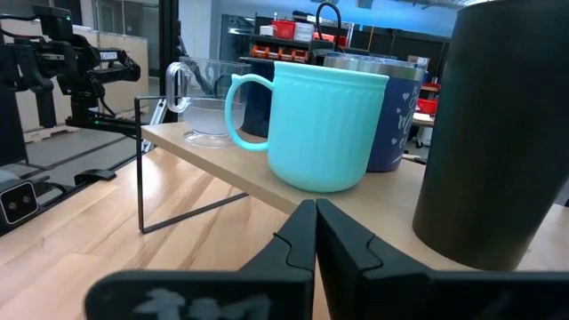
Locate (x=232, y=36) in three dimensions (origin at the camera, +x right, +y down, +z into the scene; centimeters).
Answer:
(-87.4, -207.9, 468.9)

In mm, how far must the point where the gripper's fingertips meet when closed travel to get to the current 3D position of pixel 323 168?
96

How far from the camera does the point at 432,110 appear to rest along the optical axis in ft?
8.523

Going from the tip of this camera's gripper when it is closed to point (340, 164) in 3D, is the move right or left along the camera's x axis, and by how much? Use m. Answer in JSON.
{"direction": "right", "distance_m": 0.028}

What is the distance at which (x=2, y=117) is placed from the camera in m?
2.227

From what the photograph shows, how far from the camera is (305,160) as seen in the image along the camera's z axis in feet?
0.670

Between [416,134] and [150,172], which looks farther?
[416,134]

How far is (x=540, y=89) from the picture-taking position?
4.81 inches

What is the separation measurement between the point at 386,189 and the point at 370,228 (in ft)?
0.233

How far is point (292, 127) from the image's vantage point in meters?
0.202

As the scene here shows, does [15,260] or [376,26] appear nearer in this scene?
[15,260]

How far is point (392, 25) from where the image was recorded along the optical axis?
4.688 metres

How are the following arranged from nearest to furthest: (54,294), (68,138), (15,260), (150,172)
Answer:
(54,294)
(15,260)
(150,172)
(68,138)

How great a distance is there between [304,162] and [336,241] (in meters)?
0.133

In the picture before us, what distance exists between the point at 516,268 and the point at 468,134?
0.087 m

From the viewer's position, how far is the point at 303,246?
67mm

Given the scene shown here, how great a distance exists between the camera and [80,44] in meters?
0.745

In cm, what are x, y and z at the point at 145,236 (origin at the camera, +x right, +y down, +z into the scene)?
(-18.5, 9.8, 37.7)

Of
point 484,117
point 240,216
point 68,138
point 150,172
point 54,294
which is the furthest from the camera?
point 68,138

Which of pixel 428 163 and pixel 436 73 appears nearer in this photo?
pixel 428 163

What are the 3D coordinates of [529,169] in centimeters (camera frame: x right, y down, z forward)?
(11.5, 0.3, 13.5)

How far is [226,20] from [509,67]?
16.937 feet

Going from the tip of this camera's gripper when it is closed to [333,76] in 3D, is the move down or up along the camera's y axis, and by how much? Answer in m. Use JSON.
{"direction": "up", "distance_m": 0.073}

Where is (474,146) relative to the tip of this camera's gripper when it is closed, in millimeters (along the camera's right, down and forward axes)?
(84, -27, 34)

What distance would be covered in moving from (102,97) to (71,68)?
97 mm

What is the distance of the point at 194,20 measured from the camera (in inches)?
186.50

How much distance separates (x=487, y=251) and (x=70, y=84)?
0.936 metres
